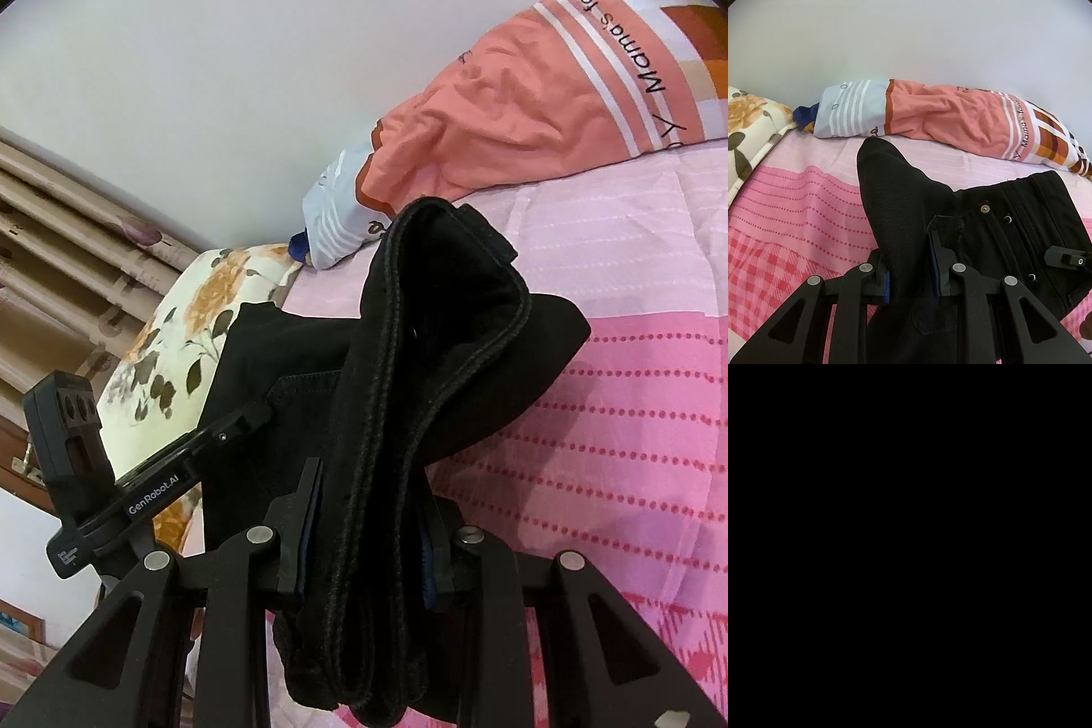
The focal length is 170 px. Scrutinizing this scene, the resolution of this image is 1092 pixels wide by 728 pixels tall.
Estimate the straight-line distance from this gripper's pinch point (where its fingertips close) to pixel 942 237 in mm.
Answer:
28

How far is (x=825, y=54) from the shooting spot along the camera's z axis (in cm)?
31.9

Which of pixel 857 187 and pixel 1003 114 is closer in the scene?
pixel 857 187

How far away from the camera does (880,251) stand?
9.6 centimetres

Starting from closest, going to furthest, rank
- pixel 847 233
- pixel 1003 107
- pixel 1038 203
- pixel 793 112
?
pixel 1038 203 → pixel 847 233 → pixel 793 112 → pixel 1003 107

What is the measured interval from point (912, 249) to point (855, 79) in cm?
44.4

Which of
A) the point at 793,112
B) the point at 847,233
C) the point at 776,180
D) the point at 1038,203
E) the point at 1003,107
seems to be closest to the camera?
the point at 1038,203

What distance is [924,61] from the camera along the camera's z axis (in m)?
0.351

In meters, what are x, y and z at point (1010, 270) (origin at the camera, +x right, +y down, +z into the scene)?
(0.088, 0.076, 0.118)

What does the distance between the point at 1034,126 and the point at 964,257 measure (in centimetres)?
37.9

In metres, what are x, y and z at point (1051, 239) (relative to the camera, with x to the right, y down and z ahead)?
(0.145, 0.056, 0.124)

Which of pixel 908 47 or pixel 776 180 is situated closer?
pixel 776 180

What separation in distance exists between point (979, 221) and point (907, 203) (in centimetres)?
7.9

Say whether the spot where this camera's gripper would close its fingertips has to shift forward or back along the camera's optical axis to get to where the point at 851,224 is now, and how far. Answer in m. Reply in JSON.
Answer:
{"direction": "forward", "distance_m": 0.076}

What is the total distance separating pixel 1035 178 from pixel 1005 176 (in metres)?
0.171

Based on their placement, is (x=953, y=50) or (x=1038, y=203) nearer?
(x=1038, y=203)

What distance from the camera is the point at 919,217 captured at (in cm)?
12.4

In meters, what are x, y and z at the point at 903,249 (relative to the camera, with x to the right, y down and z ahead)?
(-0.004, 0.042, 0.101)

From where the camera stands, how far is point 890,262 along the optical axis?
0.302 feet

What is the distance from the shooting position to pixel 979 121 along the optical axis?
33.1cm

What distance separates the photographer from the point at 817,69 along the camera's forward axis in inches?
13.61

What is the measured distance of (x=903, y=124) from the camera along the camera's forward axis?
333mm

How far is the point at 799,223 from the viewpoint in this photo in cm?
17.9

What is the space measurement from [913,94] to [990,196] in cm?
26.8

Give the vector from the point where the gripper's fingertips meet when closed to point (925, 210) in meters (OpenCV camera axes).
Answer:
(0.012, -0.018, 0.009)

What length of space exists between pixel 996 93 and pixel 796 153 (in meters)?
0.488

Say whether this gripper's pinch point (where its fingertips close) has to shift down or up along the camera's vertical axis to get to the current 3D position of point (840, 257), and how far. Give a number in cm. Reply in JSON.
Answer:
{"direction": "down", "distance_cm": 4.6}
